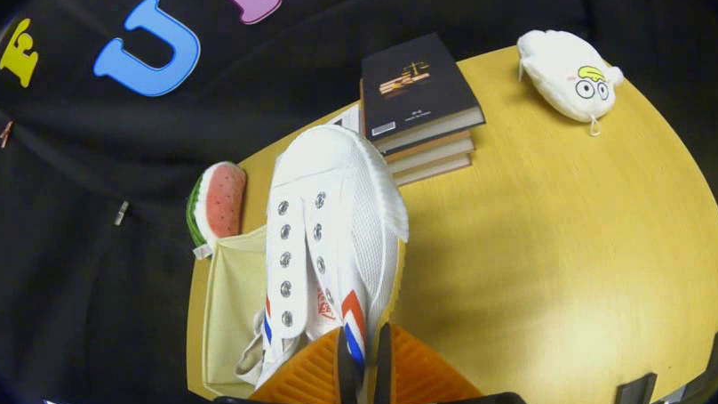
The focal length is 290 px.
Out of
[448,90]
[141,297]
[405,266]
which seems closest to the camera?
[448,90]

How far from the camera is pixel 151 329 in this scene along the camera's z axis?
0.821 metres

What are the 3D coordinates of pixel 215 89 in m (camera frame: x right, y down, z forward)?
(-0.397, -0.360, 0.682)

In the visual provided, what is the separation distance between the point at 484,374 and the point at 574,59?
0.530 meters

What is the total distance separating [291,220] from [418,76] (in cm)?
39.0

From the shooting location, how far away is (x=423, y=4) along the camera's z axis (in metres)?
0.517

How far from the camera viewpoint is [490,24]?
551mm

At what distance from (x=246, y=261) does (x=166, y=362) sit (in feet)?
2.997

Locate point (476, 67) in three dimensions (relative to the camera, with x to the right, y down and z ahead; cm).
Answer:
(25.6, -34.6, 54.4)

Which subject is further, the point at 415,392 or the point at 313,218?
the point at 313,218

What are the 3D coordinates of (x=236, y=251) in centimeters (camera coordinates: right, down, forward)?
(-19.5, 8.8, 42.9)

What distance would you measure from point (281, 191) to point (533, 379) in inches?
14.69

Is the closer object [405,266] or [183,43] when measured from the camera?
[405,266]

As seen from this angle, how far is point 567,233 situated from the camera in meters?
0.310

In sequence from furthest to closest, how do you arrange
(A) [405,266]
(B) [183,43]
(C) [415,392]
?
(B) [183,43]
(A) [405,266]
(C) [415,392]

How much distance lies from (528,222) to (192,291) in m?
0.882

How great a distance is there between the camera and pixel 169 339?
2.820 ft

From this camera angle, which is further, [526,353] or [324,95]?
[324,95]

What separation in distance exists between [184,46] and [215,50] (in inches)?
3.64

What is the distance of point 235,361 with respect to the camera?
35.0 cm

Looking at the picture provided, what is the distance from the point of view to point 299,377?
8.6 cm

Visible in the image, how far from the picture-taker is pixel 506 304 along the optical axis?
317 mm

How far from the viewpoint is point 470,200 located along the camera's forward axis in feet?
1.363
